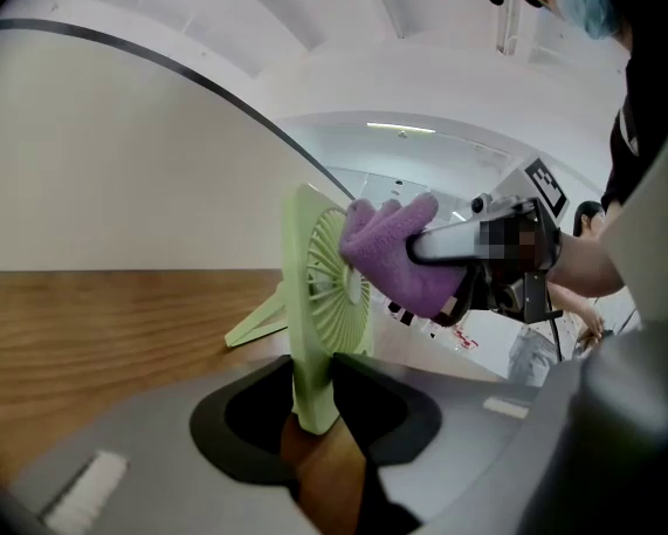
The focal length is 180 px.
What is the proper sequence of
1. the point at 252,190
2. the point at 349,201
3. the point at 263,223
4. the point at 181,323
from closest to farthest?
the point at 181,323
the point at 252,190
the point at 263,223
the point at 349,201

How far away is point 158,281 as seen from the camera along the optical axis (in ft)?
0.50

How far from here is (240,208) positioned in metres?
0.26

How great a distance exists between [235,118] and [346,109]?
2.18 metres

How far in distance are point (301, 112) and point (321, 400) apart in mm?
2882

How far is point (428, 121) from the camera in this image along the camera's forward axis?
53.81 inches

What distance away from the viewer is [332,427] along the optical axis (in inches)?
3.96

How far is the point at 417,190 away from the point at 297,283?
12.515 ft

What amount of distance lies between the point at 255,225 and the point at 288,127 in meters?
3.12

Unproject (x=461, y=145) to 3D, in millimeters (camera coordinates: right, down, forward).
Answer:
(2175, -2018, 2311)

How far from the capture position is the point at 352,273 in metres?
0.14

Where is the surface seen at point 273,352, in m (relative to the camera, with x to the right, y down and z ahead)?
(-0.056, 0.081, 0.150)

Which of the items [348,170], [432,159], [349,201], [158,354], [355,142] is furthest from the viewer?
[348,170]

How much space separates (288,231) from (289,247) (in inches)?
0.73

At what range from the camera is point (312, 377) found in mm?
99

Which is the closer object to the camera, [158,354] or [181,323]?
[158,354]

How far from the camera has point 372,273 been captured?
139 mm

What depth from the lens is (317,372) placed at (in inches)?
4.01

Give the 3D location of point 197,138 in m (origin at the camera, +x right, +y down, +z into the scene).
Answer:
(-0.169, -0.167, 0.155)

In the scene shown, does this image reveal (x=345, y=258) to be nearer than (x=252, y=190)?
Yes

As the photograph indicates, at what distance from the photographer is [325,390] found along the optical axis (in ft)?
0.35

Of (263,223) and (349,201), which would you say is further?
(349,201)

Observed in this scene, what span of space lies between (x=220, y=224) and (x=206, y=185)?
6.3 cm
